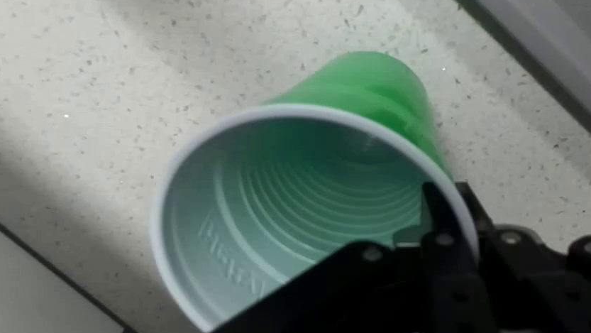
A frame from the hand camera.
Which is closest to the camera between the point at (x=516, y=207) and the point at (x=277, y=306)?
The point at (x=277, y=306)
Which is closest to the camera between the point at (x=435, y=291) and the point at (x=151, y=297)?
The point at (x=435, y=291)
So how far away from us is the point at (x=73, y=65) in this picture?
294 mm
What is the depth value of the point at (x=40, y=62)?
298 mm
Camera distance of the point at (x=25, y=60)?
300 mm
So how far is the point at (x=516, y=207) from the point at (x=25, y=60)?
276 mm
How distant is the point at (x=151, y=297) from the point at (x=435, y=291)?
301 mm
